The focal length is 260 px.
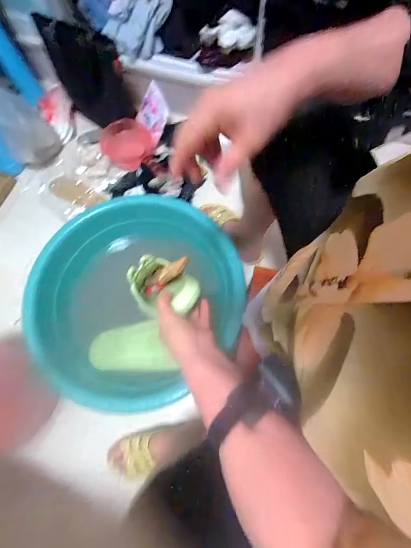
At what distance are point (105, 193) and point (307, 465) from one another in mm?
801

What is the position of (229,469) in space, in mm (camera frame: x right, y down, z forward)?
(21, 173, 229)

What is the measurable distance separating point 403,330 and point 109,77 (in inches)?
40.98

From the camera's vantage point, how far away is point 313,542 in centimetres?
17.3

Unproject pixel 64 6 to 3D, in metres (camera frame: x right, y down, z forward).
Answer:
(-0.437, -0.831, 0.801)

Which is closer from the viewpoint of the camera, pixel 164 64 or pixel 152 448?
pixel 152 448

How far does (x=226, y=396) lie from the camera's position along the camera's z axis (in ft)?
0.873

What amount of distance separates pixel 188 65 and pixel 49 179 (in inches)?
21.24

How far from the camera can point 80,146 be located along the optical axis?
2.617 ft

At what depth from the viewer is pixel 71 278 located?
2.413ft

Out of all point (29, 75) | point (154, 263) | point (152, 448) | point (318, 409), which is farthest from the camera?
point (29, 75)

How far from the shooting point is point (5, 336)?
2.128 ft

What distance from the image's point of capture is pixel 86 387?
0.504 metres

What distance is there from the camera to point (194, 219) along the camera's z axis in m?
0.612

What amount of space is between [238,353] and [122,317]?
46.3 centimetres

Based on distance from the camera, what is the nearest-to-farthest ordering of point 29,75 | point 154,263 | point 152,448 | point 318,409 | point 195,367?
point 318,409
point 195,367
point 154,263
point 152,448
point 29,75

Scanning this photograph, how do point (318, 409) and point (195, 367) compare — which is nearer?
point (318, 409)

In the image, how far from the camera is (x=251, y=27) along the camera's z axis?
0.683 m

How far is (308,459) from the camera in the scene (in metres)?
0.214

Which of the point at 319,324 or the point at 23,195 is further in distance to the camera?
the point at 23,195

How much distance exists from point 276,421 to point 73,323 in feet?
2.192

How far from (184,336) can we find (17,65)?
3.651ft

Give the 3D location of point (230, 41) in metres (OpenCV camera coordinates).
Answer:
(0.070, -0.639, 0.709)
